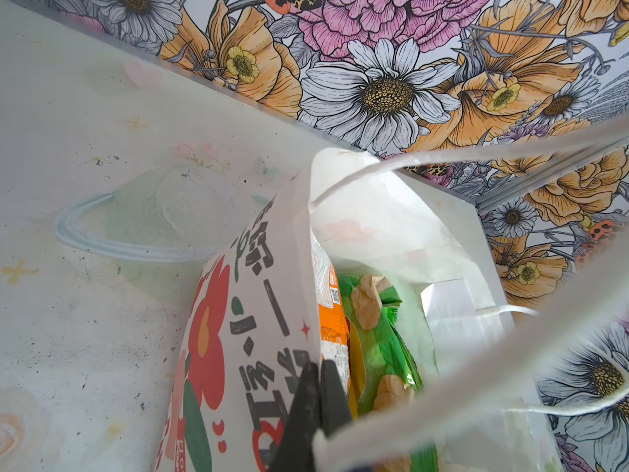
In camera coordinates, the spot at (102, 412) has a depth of 260 millimeters.
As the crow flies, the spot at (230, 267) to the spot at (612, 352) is 893 millimeters.
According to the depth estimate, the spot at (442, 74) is 502 millimeters from the camera.
